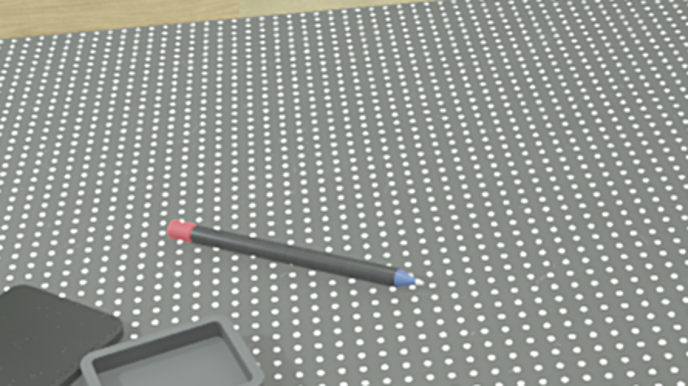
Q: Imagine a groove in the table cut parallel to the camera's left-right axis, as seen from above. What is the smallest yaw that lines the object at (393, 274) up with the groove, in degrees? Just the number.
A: 24
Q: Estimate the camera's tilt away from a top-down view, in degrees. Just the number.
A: 58
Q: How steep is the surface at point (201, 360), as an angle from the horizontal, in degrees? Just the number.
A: 0
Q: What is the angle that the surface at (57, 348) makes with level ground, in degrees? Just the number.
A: 0
